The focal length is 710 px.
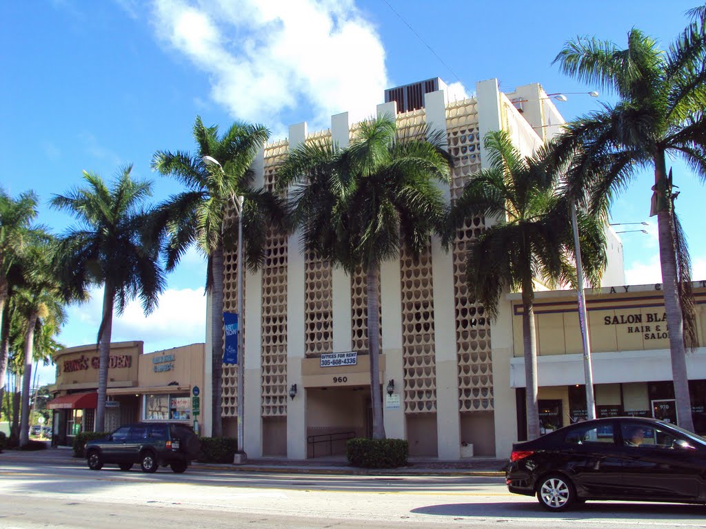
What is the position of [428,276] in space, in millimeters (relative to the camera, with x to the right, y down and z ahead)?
(2979, 476, 28078)

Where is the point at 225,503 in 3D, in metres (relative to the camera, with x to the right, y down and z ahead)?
(-2.37, 4.46, 13.24)

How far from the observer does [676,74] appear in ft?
63.8

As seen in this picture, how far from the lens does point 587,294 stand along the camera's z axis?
25.3 m

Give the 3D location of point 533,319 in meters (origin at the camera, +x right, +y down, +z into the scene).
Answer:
(6.50, 1.97, 25.55)

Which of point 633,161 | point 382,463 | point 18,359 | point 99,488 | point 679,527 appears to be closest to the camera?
point 679,527

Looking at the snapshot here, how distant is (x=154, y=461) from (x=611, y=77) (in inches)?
703

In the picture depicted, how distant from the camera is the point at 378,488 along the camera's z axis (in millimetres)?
16922

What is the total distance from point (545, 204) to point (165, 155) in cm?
1545

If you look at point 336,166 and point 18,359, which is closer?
point 336,166

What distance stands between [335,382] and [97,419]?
12115 mm

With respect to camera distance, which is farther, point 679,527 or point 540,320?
point 540,320

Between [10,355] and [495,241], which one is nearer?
[495,241]

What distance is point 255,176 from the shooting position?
3259 cm

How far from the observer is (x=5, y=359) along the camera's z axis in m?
38.7

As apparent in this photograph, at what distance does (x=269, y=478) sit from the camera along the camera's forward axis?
21000 millimetres

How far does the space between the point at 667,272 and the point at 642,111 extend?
4.38m

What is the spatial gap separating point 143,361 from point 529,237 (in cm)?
2314

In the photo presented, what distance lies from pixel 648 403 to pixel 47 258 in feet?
88.4

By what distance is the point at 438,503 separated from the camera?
13.1m

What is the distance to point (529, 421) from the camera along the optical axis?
2291cm

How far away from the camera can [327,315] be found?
3006 centimetres

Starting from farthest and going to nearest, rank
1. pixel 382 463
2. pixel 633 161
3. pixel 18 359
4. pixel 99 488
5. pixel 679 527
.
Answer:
pixel 18 359, pixel 382 463, pixel 633 161, pixel 99 488, pixel 679 527
